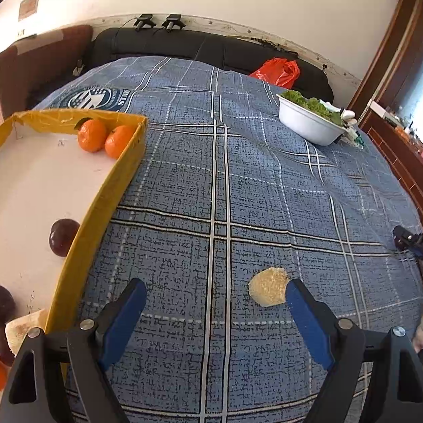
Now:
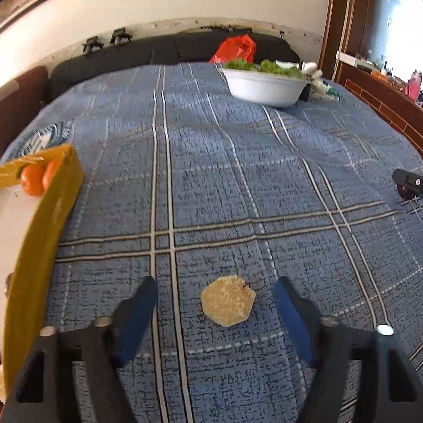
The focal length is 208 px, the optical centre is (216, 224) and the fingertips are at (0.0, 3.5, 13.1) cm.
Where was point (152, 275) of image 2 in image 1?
[210, 255]
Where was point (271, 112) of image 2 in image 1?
[311, 147]
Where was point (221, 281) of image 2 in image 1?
[271, 270]
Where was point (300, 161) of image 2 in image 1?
[328, 196]
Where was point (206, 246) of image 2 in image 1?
[255, 242]
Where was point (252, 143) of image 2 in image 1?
[295, 170]
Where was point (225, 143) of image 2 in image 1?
[275, 163]
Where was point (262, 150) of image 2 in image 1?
[301, 178]
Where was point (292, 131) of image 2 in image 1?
[323, 169]
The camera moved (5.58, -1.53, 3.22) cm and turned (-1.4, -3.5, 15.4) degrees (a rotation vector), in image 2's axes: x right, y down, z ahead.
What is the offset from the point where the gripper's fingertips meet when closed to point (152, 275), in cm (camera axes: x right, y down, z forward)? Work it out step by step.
In image 1: (210, 255)
Lens distortion: small
Without the rotation = (210, 255) rotated by (1.4, 3.5, -15.4) degrees = (230, 249)
Parallax in x = 230 - 152 = 78 px
Pixels from centre = 230 - 216 = 14 px
Depth = (focal length * move right - pixels from centre * move ahead) / parallax = (208 * 5.58 - 14 * 3.22) / 78 = (1160.64 - 45.08) / 78 = 1115.56 / 78 = 14.3 cm
Right of the camera: about -4.6 cm
Down from the camera: about 3.7 cm
Offset = (right, down, depth) - fingertips = (-4.6, 3.7, 14.3) - (0.0, 3.5, 13.1) = (-4.6, 0.2, 1.2) cm
If I closed now, would that point be between the fingertips? maybe
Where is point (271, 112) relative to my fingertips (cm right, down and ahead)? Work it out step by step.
In image 1: (311, 147)
Lens distortion: too large to triangulate
Estimated depth: about 25.2 cm
Right of the camera: about 7.7 cm
Down from the camera: about -15.7 cm
Offset = (right, down, depth) - fingertips = (7.7, -15.7, 25.2) - (0.0, 3.5, 13.1) = (7.7, -19.2, 12.1) cm
If I closed now, would that point be between the fingertips? no
